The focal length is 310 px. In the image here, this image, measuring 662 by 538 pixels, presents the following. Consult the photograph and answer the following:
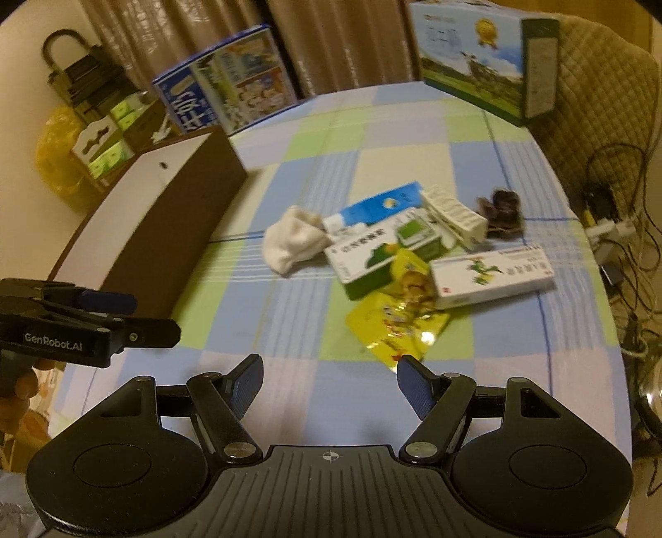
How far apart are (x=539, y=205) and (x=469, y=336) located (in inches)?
8.11

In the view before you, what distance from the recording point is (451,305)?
261mm

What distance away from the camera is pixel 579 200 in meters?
0.600

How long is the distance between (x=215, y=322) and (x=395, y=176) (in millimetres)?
308

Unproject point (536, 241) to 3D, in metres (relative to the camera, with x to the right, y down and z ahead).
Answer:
(0.230, -0.049, 0.293)

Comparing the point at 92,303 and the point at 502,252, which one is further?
the point at 502,252

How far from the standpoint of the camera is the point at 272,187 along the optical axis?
0.473 meters

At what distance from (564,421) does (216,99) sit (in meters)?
0.738

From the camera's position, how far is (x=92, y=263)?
0.445 metres

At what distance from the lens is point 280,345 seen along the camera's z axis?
1.027ft

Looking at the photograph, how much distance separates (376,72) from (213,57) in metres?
1.125

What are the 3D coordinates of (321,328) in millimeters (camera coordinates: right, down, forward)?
(-11, 44, 312)

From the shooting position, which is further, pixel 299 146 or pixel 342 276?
pixel 299 146

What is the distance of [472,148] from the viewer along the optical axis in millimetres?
402

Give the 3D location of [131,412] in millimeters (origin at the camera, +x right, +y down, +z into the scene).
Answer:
(-55, 35, 66)

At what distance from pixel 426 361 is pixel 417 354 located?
11 mm

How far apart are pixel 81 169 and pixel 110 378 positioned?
138.0 centimetres

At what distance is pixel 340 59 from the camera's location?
4.026 ft

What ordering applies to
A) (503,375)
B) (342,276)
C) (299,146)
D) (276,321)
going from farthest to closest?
(299,146)
(276,321)
(342,276)
(503,375)

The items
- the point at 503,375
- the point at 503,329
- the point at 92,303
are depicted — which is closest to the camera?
the point at 92,303

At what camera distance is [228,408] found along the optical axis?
7.3 centimetres

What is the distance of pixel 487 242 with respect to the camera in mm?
312
